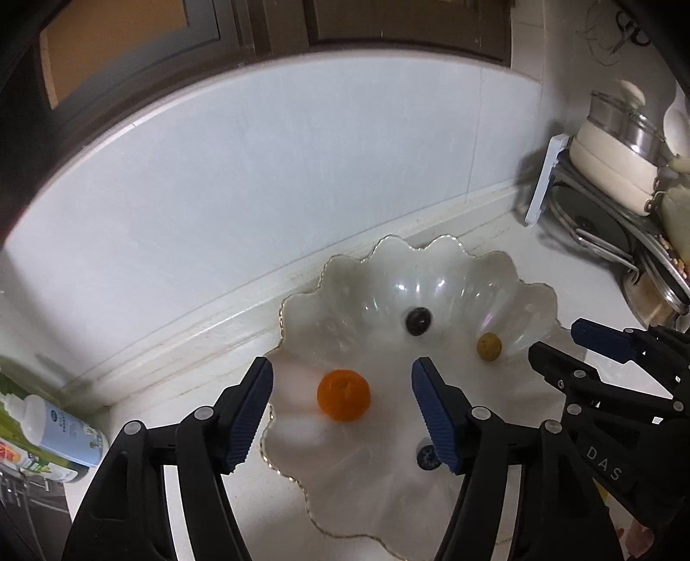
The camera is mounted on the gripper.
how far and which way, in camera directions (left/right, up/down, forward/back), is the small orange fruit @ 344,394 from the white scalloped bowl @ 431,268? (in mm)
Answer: Left by 92 millimeters, down by 106 millimeters, back by 66 millimeters
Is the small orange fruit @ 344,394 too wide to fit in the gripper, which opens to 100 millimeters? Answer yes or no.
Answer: No
